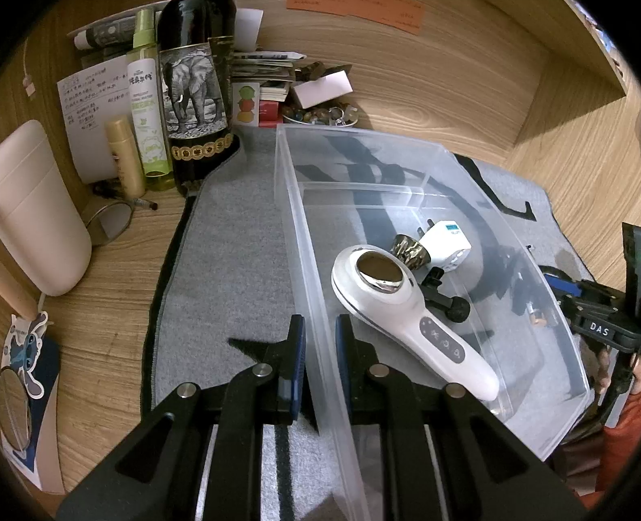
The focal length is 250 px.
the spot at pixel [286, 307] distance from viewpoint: 6.5 inches
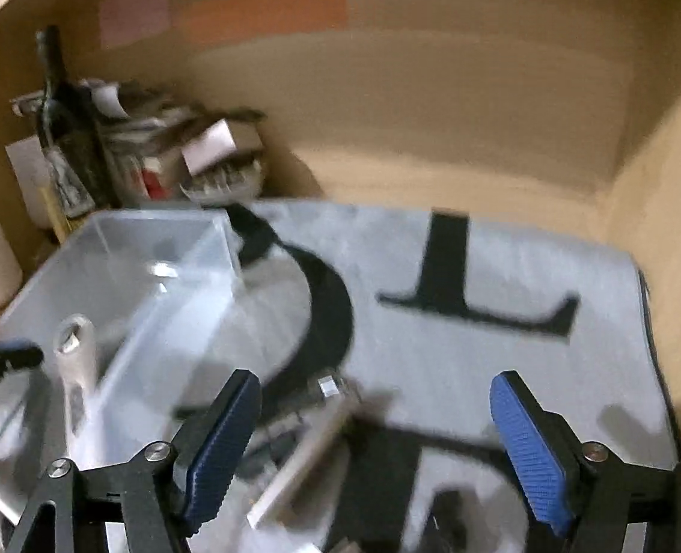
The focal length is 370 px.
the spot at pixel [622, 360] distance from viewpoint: 8.9 inches
